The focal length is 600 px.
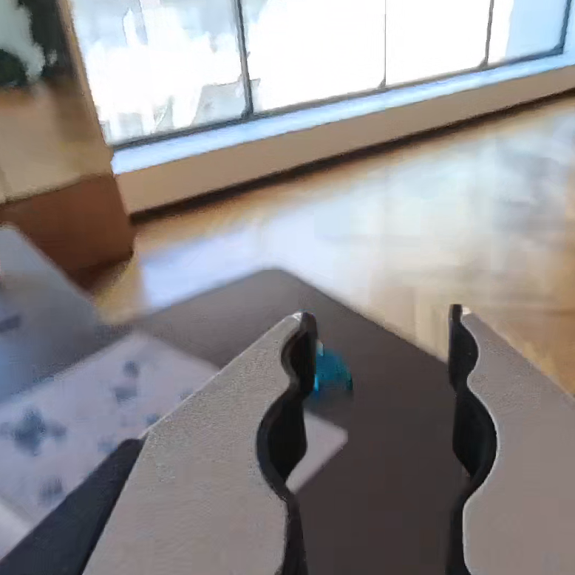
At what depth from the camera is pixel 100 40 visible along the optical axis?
360.6 centimetres

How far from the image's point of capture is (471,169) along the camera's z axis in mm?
4212

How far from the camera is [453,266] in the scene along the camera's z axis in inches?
117.08

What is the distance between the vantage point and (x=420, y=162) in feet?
14.31

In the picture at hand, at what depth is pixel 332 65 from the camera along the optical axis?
4478 millimetres

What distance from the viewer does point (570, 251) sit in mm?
3024

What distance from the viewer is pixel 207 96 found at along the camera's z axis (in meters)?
4.04

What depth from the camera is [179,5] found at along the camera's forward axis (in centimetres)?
377.2

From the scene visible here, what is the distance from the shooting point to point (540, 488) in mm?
76

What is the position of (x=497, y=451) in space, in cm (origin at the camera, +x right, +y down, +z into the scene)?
(3.3, 2.5, 8.4)
